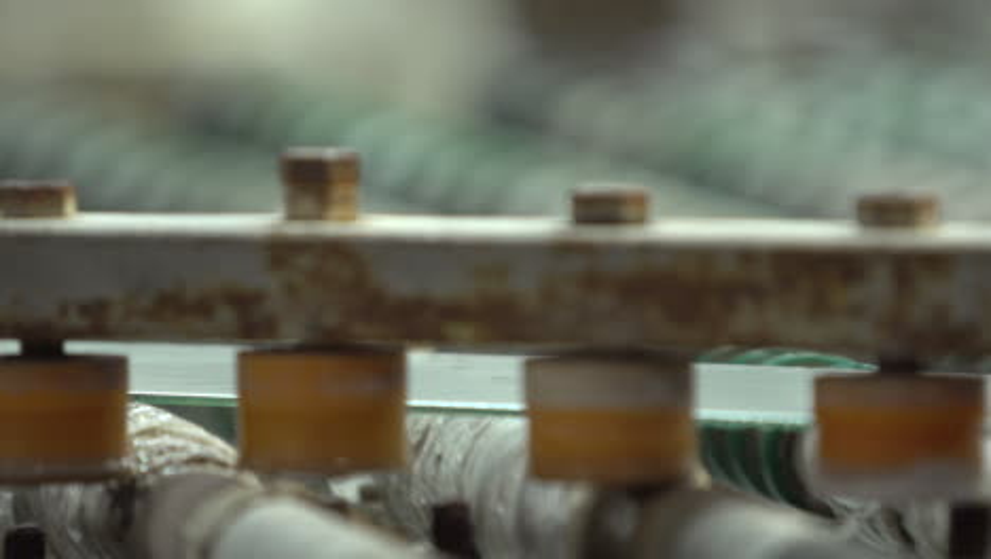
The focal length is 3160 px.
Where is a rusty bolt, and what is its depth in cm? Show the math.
Location: (898, 210)
Edges: (858, 210), (939, 210)
Span in the image = 939 - 858 = 81 px
Real span ≈ 1.9 cm
Distance = focal length · real span / span in the image = 3160 · 1.9 / 81 = 74.1 cm
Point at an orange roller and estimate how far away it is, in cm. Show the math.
Location: (610, 420)
Edges: (528, 413), (693, 426)
Span in the image = √((693 - 528)² + (426 - 413)²) = 166 px
Real span ≈ 4.0 cm
Distance = focal length · real span / span in the image = 3160 · 4.0 / 166 = 76.1 cm
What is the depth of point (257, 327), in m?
0.782
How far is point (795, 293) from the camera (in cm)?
73.5
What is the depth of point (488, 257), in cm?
76.4
